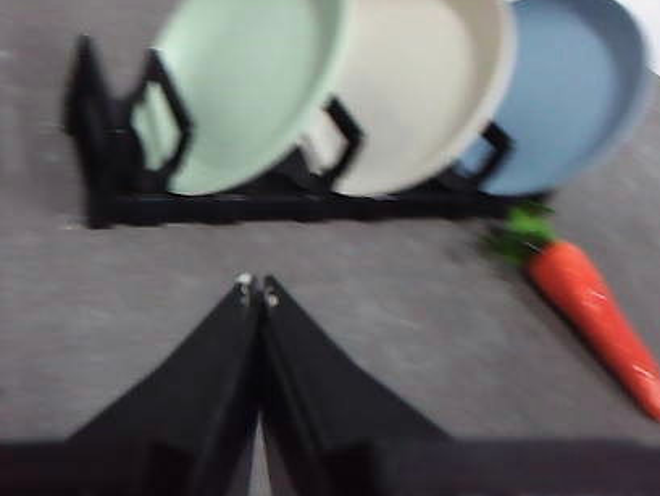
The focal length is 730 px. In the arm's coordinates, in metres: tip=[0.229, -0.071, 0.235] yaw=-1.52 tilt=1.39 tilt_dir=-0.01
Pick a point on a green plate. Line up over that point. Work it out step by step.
Green plate: at (254, 58)
Where the gripper would land: below the image
Gap right in the image ≈ 0.036 m
Gap up in the image ≈ 0.395 m
Image right, in the arm's axes = (cos(yaw), sin(yaw)) = (cos(-1.52), sin(-1.52)) = (0.051, -0.999)
Image up, in the arm's axes = (-sin(yaw), cos(yaw)) = (0.999, 0.051)
Move = gap right × image right + gap up × image up = 0.036 × (0.051, -0.999) + 0.395 × (0.999, 0.051) = (0.396, -0.016) m
Target = tip + move = (0.229, -0.071) + (0.396, -0.016) = (0.625, -0.087) m
Length of the move = √(0.396² + (-0.016)²) = 0.396 m
Lined up already (within 0.02 m)? 0.396 ≥ 0.02, so no
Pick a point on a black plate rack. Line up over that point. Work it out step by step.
Black plate rack: at (213, 201)
Where the gripper would land: below the image
Gap right in the image ≈ 0.029 m
Gap up in the image ≈ 0.315 m
Image right, in the arm's axes = (cos(yaw), sin(yaw)) = (cos(-1.52), sin(-1.52)) = (0.051, -0.999)
Image up, in the arm's axes = (-sin(yaw), cos(yaw)) = (0.999, 0.051)
Move = gap right × image right + gap up × image up = 0.029 × (0.051, -0.999) + 0.315 × (0.999, 0.051) = (0.316, -0.013) m
Target = tip + move = (0.229, -0.071) + (0.316, -0.013) = (0.545, -0.084) m
Length of the move = √(0.316² + (-0.013)²) = 0.316 m
Lined up already (within 0.02 m)? 0.316 ≥ 0.02, so no
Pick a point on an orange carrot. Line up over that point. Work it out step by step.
Orange carrot: at (597, 319)
Where the gripper would land: below the image
Gap right in the image ≈ 0.302 m
Gap up in the image ≈ 0.273 m
Image right, in the arm's axes = (cos(yaw), sin(yaw)) = (cos(-1.52), sin(-1.52)) = (0.051, -0.999)
Image up, in the arm's axes = (-sin(yaw), cos(yaw)) = (0.999, 0.051)
Move = gap right × image right + gap up × image up = 0.302 × (0.051, -0.999) + 0.273 × (0.999, 0.051) = (0.288, -0.288) m
Target = tip + move = (0.229, -0.071) + (0.288, -0.288) = (0.517, -0.359) m
Length of the move = √(0.288² + (-0.288)²) = 0.407 m
Lined up already (within 0.02 m)? 0.407 ≥ 0.02, so no
